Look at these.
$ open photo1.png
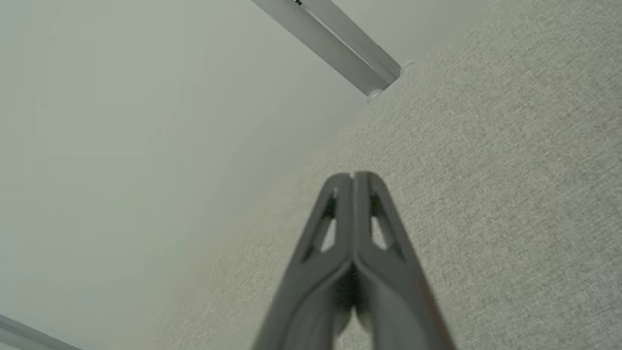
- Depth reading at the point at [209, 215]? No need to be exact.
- 38 inches
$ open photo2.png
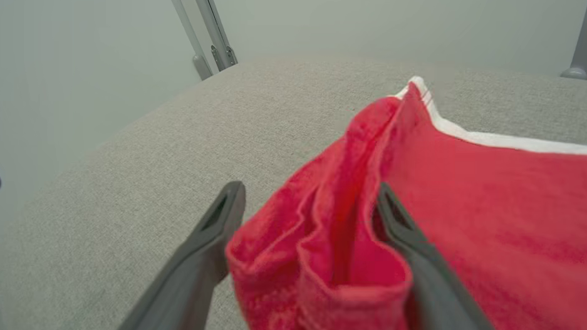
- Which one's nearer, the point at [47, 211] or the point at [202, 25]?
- the point at [47, 211]
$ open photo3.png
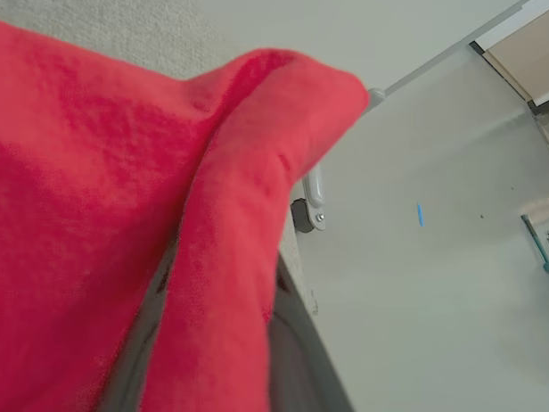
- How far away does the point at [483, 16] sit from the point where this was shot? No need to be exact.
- 27 inches
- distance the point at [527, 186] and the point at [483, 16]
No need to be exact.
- 85 inches
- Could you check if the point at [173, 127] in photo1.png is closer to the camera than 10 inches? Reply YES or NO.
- NO
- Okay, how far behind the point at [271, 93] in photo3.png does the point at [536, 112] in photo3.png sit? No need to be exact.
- 141 inches
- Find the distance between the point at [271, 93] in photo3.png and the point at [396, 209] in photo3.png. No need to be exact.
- 53 inches
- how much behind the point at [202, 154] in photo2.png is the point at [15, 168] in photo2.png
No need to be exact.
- 18 inches
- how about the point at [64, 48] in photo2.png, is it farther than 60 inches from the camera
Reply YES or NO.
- NO
